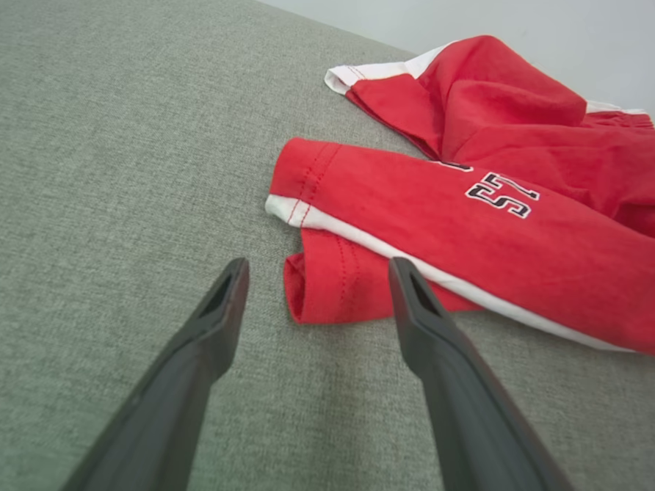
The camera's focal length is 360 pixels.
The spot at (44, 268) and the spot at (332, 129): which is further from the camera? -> spot at (332, 129)
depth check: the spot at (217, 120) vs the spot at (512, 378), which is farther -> spot at (217, 120)
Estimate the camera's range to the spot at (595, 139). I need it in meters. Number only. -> 0.181
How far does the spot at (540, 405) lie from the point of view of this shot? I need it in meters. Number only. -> 0.131
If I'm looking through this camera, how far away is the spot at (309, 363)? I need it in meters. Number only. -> 0.118
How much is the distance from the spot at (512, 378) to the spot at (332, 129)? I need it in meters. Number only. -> 0.139
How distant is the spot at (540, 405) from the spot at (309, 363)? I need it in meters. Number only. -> 0.086
